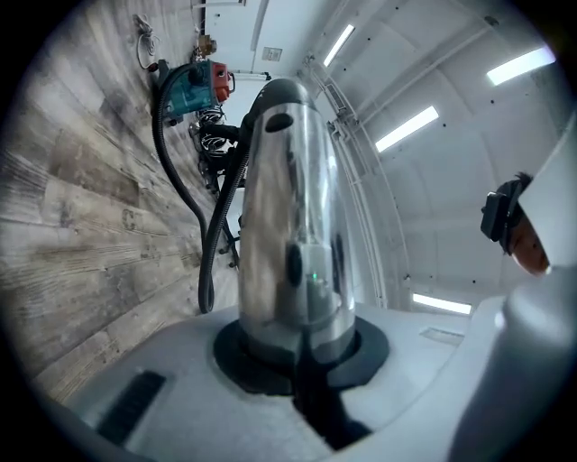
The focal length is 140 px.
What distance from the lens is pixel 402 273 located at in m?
2.848

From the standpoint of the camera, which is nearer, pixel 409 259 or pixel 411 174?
pixel 411 174

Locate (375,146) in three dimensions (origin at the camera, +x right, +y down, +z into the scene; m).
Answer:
(1.945, -1.939, 2.666)

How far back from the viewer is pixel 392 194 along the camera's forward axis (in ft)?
9.672

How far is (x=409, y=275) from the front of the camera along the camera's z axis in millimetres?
2818

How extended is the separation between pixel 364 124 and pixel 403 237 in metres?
2.920

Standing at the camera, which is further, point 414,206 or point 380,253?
point 380,253

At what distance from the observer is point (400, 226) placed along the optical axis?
2710mm

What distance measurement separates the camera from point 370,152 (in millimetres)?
2792

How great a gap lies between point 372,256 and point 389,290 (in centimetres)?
131.3

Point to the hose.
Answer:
(172, 172)

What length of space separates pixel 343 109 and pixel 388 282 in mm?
4769

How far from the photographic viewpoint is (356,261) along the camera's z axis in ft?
9.759

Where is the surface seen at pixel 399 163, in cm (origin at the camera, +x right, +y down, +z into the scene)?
(245.4, -149.3, 250.5)

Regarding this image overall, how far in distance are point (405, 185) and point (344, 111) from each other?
2.366 metres

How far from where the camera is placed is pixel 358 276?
2.980 m

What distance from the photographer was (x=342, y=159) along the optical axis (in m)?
3.006

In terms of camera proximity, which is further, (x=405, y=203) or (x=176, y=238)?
(x=405, y=203)
